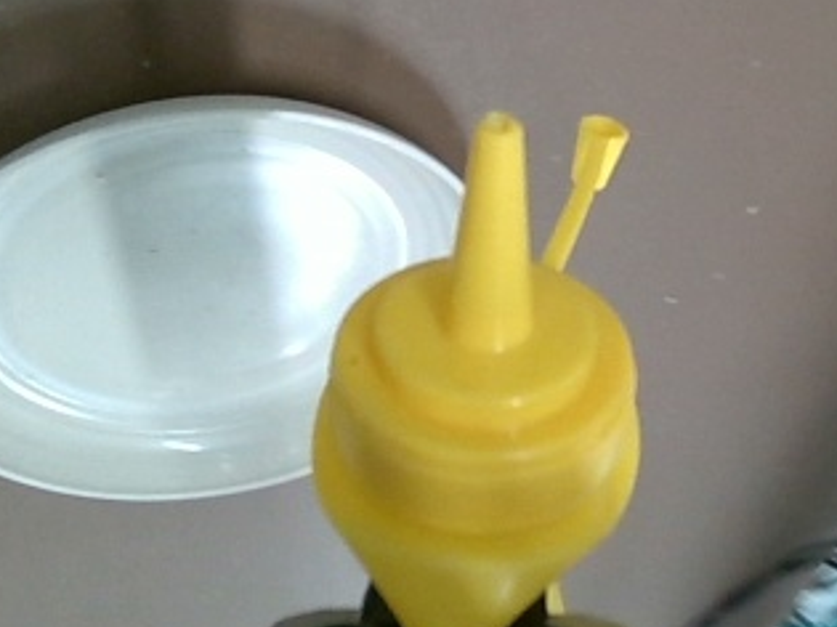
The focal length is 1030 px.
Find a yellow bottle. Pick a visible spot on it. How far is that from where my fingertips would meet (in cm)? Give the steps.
Where the fingertips would meet: at (472, 575), depth ≈ 16.4 cm
Yellow bottle: at (476, 429), depth ≈ 12.2 cm
Forward = object depth − fingertip depth = 12.2 − 16.4 = -4.2 cm
Right of the fingertips ≈ 0.3 cm
Down from the fingertips ≈ -3.3 cm
Distance = √(forward² + right² + down²) = √((-4.2)² + 0.3² + (-3.3)²) = 5.3 cm
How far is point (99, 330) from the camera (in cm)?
36.4
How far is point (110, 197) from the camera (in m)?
0.320
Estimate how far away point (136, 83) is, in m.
0.300
